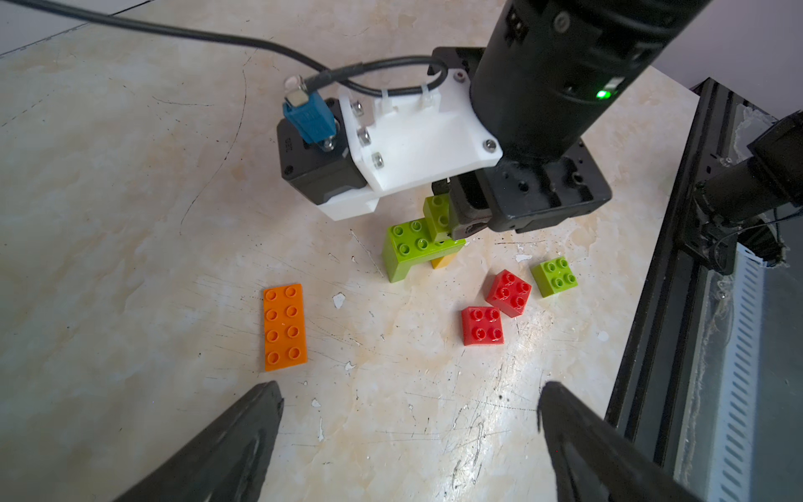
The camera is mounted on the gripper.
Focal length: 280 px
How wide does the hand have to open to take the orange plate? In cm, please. 3.2 centimetres
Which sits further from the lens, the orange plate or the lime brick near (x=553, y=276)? the lime brick
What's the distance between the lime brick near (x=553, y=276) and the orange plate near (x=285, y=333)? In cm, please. 26.3 centimetres
